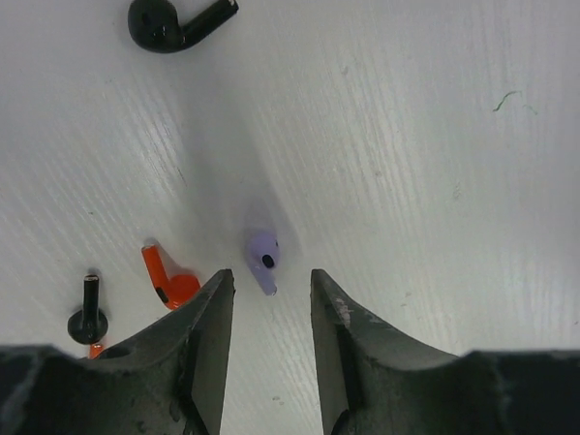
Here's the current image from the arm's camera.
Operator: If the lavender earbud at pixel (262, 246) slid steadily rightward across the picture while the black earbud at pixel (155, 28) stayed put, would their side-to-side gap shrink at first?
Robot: No.
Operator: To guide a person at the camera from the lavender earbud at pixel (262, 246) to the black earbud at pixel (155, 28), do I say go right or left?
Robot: Left.
